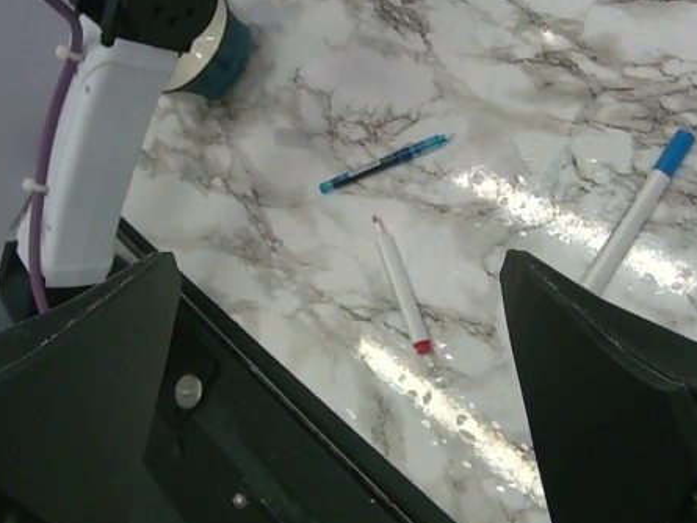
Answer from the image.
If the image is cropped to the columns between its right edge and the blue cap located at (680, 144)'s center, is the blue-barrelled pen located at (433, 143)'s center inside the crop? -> No.
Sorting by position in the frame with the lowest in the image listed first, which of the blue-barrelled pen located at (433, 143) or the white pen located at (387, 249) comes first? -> The white pen.
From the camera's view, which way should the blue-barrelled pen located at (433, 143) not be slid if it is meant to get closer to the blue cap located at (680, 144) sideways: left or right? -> Left.
